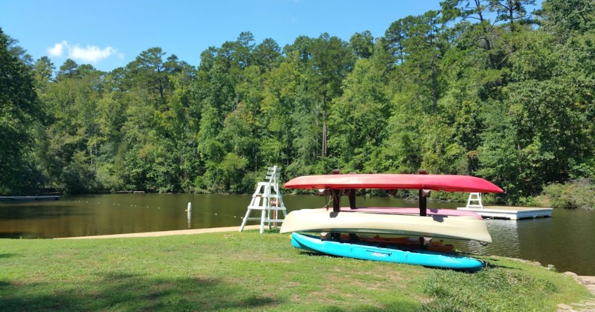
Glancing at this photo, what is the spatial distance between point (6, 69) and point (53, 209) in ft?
34.4

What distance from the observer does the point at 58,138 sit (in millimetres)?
54438

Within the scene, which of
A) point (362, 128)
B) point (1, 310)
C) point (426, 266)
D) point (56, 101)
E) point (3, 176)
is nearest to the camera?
point (1, 310)

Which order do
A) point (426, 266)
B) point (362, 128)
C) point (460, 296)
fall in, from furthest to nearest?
1. point (362, 128)
2. point (426, 266)
3. point (460, 296)

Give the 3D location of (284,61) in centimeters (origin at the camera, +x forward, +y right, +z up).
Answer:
(7000, -214, 1536)

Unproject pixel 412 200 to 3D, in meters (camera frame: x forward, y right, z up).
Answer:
(40.28, 10.74, -4.20)

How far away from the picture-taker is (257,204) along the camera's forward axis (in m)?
16.2

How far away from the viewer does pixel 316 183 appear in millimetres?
11031

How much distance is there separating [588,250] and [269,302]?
44.3 feet

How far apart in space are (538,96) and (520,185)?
758cm

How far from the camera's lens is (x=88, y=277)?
7.32 m

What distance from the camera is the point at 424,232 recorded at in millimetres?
9797

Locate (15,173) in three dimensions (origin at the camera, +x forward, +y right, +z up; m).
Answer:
(35.22, -23.10, -1.44)

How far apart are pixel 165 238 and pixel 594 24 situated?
40671 millimetres

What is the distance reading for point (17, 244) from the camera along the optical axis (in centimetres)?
1173

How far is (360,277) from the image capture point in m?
8.18

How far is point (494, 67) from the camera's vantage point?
40.5 metres

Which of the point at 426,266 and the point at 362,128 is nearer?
the point at 426,266

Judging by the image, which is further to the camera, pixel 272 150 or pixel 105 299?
pixel 272 150

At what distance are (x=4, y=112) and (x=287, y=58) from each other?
44.0 meters

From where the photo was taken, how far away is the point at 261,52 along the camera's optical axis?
249 ft

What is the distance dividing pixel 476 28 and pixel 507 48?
135 inches

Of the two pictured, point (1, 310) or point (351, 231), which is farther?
point (351, 231)
